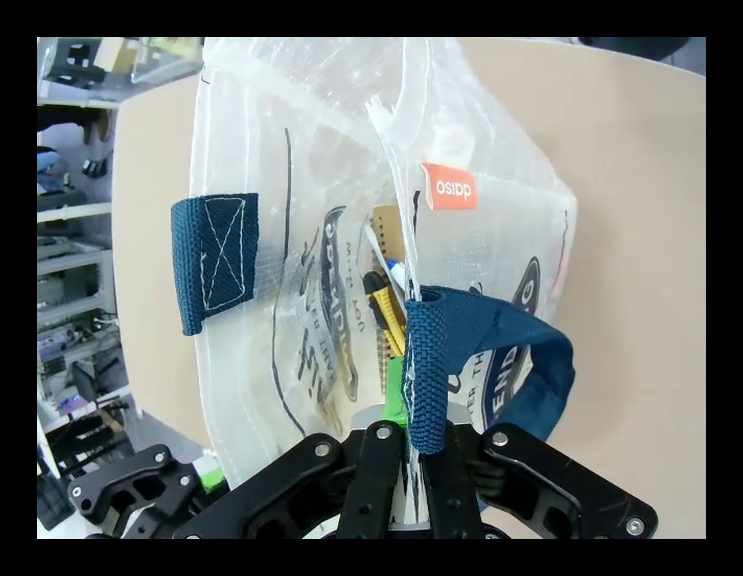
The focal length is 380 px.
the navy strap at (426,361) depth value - 9.2 centimetres.
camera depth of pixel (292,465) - 8.9 centimetres.
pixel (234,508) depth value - 7.5 centimetres.
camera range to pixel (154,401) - 62.0 centimetres.
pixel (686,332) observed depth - 28.2 centimetres.
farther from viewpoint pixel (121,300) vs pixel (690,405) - Pixel (121,300).
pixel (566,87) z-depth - 28.4 centimetres.
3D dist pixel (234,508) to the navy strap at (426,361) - 5.9 centimetres.
